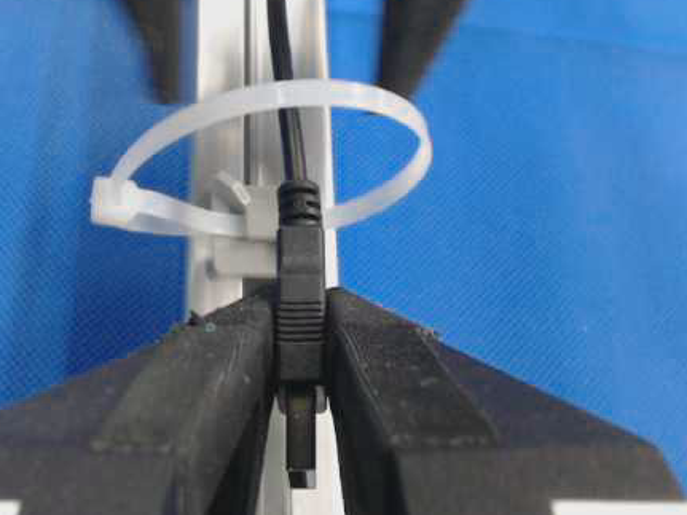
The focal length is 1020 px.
the point at (346, 142) distance from viewpoint:
24.6 cm
the point at (158, 389) z distance from camera:
9.1 cm
the point at (641, 357) z-depth:
23.2 cm
farther of the point at (488, 5) and the point at (139, 402):
the point at (488, 5)
depth reading for the point at (43, 187):
22.2 cm
the point at (480, 82) camera distance:
26.5 cm
